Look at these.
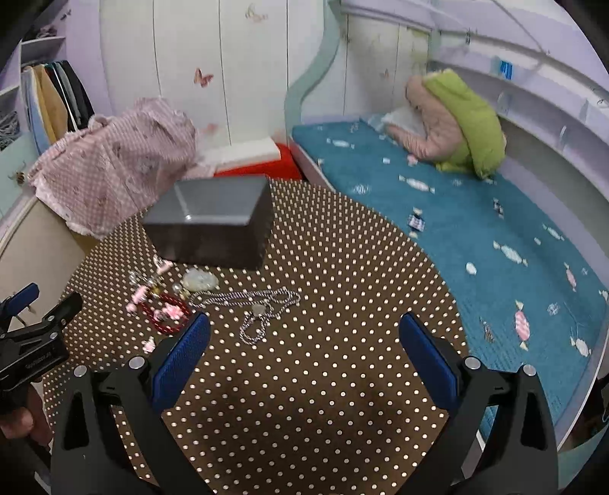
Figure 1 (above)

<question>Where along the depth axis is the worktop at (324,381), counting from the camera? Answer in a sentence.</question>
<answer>The distance between the lens and the worktop at (324,381) is 176 mm.</answer>
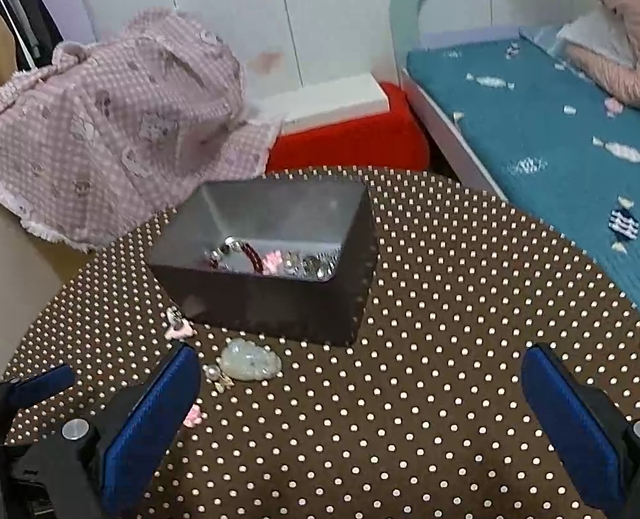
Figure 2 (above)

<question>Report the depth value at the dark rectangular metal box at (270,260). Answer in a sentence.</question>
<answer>Along the camera's viewing axis, the dark rectangular metal box at (270,260) is 326 mm out.</answer>
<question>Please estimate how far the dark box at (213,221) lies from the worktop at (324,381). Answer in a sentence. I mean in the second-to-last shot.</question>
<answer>Measured point to point, the dark box at (213,221) and the worktop at (324,381) are 180 mm apart.</answer>
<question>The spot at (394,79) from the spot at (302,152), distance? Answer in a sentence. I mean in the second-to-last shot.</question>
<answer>The spot at (394,79) and the spot at (302,152) are 990 mm apart.</answer>
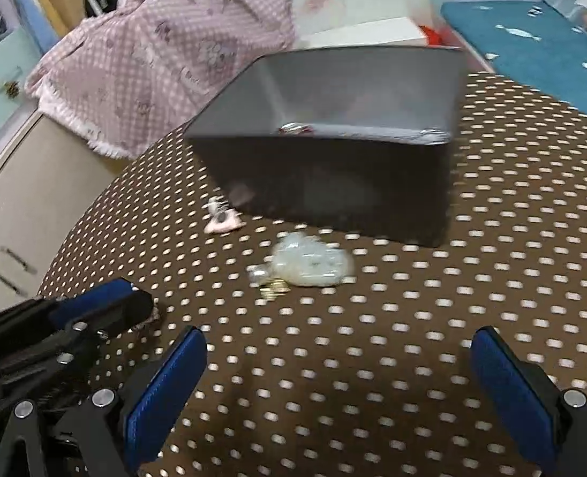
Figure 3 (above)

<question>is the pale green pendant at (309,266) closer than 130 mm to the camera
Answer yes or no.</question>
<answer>No.</answer>
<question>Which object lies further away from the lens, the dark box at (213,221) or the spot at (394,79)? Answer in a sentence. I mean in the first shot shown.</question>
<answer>Between the dark box at (213,221) and the spot at (394,79), the more distant from the lens is the spot at (394,79).</answer>
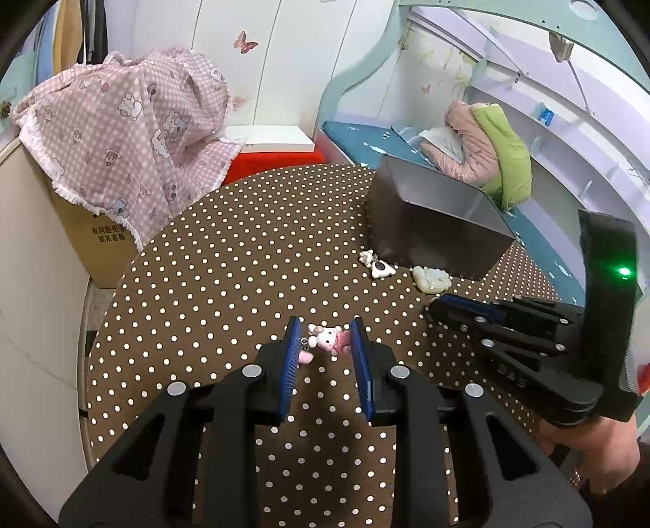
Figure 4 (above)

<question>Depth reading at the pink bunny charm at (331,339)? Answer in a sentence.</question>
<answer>The camera is separated from the pink bunny charm at (331,339) by 127 mm.</answer>
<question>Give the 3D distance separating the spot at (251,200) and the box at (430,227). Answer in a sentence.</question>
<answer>The segment joining the spot at (251,200) and the box at (430,227) has a length of 175 mm.</answer>
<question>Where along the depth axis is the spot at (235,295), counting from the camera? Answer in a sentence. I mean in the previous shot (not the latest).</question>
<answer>The spot at (235,295) lies at roughly 184 mm from the camera.</answer>
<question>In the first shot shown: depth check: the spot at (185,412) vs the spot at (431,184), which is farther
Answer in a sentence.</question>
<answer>Of the spot at (185,412) and the spot at (431,184), the camera is farther from the spot at (431,184).</answer>
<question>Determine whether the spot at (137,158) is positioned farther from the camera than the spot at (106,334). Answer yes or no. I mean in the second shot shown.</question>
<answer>Yes.</answer>
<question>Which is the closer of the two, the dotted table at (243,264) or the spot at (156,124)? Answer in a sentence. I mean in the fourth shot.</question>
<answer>In the comparison between the dotted table at (243,264) and the spot at (156,124), the closer to the camera is the dotted table at (243,264).</answer>
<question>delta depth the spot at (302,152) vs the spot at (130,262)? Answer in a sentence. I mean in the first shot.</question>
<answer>The extra depth of the spot at (302,152) over the spot at (130,262) is 948 mm.</answer>
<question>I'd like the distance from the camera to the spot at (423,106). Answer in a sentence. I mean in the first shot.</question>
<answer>The range from the camera to the spot at (423,106) is 985 mm.</answer>
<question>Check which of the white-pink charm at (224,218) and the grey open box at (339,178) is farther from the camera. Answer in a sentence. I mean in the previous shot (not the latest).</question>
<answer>Comparing the grey open box at (339,178) and the white-pink charm at (224,218), the more distant object is the white-pink charm.</answer>
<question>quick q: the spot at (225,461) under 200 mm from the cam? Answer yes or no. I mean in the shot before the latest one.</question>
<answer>Yes.</answer>
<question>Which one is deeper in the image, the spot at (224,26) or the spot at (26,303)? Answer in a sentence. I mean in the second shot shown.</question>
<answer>Depth comparison of the spot at (26,303) and the spot at (224,26): the farther is the spot at (224,26).</answer>
